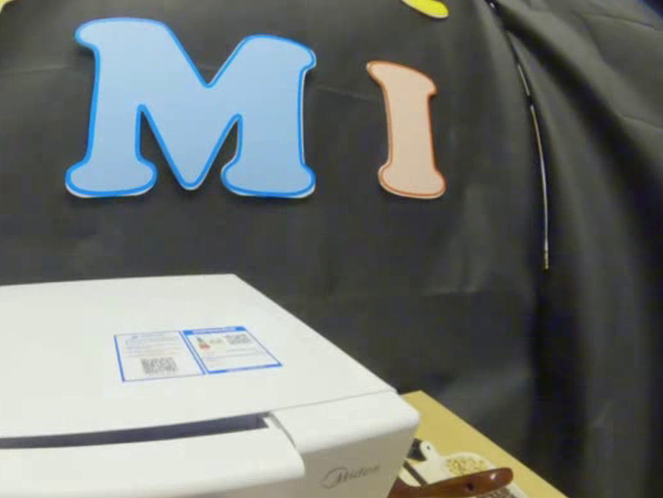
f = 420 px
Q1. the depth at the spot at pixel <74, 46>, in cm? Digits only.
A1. 42

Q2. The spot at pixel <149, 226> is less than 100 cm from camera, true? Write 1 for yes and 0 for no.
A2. 1

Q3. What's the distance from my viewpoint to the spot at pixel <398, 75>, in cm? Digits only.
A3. 74

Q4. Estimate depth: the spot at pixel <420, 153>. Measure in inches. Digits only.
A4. 30

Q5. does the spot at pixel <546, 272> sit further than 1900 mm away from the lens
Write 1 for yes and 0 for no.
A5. 0

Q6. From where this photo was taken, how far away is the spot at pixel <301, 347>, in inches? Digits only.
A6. 10

